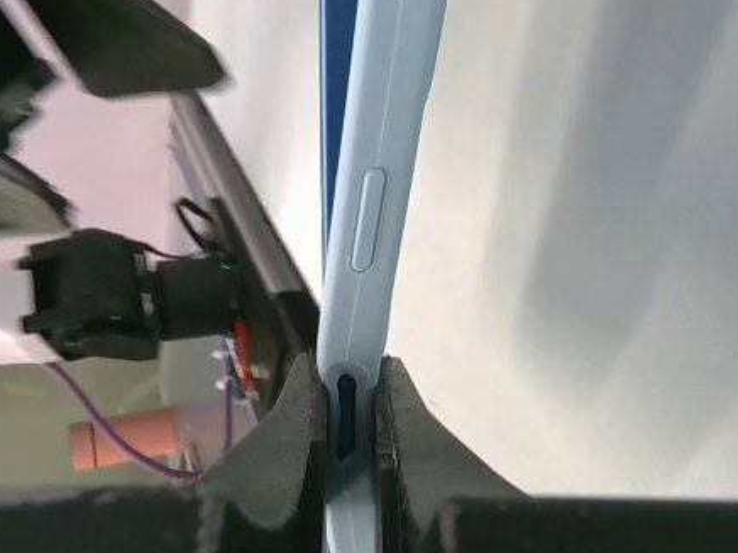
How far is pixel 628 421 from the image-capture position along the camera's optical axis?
18.9 centimetres

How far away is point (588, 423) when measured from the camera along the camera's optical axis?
0.204 meters

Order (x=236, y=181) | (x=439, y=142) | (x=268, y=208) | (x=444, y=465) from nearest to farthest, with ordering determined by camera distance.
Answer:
(x=444, y=465), (x=439, y=142), (x=268, y=208), (x=236, y=181)

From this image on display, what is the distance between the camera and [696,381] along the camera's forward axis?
168 millimetres

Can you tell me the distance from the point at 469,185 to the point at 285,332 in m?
0.210

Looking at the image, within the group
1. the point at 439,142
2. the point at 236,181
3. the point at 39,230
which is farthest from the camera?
the point at 236,181

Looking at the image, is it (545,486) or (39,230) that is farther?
(545,486)

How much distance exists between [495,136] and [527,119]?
0.018 m

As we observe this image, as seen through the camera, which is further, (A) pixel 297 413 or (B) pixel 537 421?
(B) pixel 537 421

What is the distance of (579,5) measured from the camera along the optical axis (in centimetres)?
19.5

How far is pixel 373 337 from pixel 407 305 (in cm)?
18.8

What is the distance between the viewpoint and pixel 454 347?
10.61 inches

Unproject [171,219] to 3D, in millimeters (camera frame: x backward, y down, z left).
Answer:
(-823, -71, 246)

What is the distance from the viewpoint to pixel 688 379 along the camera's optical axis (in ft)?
0.558

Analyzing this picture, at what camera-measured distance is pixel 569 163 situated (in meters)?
0.203

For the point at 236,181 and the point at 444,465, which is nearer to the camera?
the point at 444,465

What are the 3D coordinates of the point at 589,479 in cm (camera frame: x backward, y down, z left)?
(-20.5, 6.3, -6.9)

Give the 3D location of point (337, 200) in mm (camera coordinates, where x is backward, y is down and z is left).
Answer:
(-105, -12, 5)

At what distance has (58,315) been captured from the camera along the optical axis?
0.437m

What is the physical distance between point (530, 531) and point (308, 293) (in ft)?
1.310

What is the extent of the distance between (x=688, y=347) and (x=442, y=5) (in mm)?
119

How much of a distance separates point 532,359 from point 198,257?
34.9 cm

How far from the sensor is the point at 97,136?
72.3 centimetres
